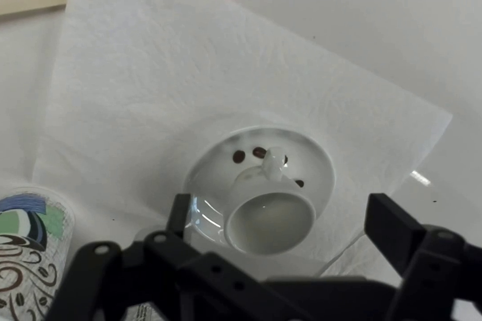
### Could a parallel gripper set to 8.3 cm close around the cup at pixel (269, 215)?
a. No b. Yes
b

